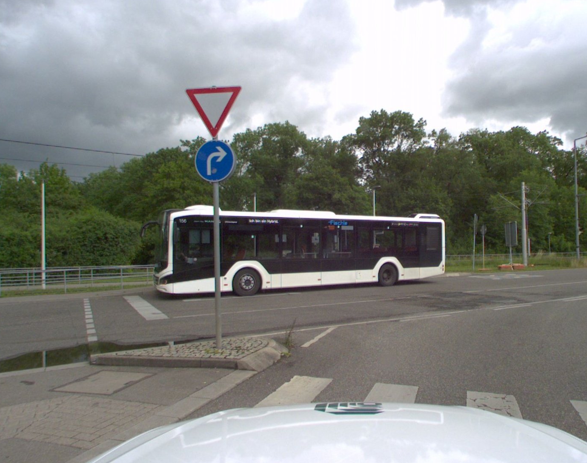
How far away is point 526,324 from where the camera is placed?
766cm

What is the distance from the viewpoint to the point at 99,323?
30.9ft

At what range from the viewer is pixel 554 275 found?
20536 millimetres

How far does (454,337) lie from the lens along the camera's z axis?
6.72 m

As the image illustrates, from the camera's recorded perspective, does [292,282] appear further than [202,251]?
Yes

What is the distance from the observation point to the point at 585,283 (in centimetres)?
1617

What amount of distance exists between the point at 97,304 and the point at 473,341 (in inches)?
436

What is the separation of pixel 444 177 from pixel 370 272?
170 ft

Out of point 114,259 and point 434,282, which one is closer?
point 434,282

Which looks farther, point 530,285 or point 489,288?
point 530,285

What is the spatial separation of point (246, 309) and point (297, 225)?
512 cm

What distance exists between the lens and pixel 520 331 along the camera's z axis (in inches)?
277

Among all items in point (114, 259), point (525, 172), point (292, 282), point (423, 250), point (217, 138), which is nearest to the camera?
point (217, 138)

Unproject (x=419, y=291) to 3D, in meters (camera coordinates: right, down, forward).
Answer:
(4.66, 2.15, 14.54)

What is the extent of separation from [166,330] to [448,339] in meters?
5.32

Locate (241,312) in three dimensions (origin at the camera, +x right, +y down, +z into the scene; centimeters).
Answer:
(-120, 197, 1029)

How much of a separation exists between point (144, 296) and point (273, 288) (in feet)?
14.8

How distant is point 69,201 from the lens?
50.2 meters

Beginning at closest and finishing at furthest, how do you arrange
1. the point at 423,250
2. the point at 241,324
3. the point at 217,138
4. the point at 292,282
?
the point at 217,138
the point at 241,324
the point at 292,282
the point at 423,250

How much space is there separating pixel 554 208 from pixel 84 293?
6368 cm

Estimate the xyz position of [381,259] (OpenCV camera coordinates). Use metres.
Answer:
(3.69, 1.12, 16.57)

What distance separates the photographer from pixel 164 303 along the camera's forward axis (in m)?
12.9

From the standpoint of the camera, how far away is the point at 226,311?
10.6 meters
